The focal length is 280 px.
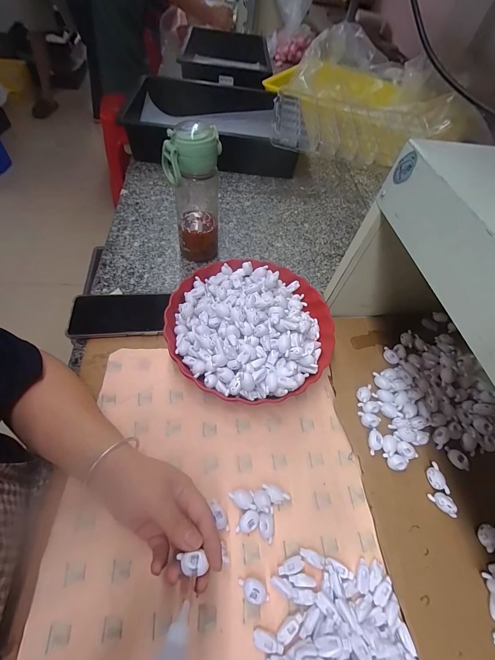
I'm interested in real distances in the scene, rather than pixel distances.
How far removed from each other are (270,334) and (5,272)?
4.658 feet

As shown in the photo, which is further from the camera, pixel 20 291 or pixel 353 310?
pixel 20 291

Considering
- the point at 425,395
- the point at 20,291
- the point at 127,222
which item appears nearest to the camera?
the point at 425,395

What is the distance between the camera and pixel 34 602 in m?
0.26

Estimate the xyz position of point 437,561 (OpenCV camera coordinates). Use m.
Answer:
(0.207, 0.251, 0.302)

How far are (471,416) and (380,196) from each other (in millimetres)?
325

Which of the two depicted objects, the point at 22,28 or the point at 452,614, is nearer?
the point at 452,614

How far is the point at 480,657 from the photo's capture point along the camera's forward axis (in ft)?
0.88

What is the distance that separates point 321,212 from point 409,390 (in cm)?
45.2

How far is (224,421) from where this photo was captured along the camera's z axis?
37.2 cm

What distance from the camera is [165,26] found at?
1548 millimetres

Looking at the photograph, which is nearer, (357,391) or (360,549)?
(360,549)

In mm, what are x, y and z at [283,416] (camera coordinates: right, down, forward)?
(50, 120, 386)

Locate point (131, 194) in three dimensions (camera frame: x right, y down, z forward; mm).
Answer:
(-253, -296, 607)

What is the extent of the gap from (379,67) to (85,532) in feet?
4.70

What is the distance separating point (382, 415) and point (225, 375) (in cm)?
22.3

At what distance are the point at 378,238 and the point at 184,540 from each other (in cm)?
37.4

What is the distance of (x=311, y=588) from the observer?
0.28 metres

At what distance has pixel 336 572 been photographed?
288 mm

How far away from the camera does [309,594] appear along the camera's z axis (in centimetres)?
28.1

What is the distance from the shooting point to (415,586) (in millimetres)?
289

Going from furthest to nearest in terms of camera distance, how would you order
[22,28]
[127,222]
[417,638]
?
[22,28]
[127,222]
[417,638]

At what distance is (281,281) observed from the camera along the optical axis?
1.515 ft
